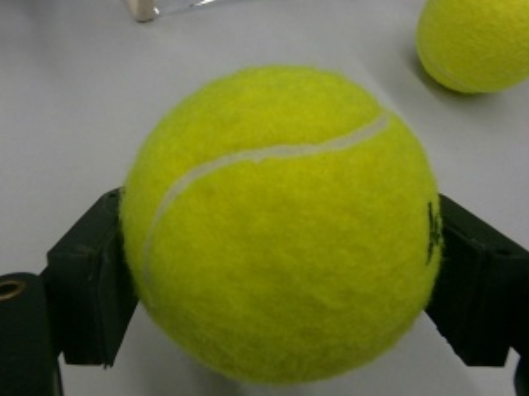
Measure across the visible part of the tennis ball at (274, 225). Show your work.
Actual size ≈ 5.8 cm
Edge pixels: (123, 225), (439, 225)
Size in the image = 439 − 123 = 316 px
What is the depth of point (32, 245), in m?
0.147
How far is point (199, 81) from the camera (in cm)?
19.9
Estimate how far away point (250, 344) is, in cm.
6.3
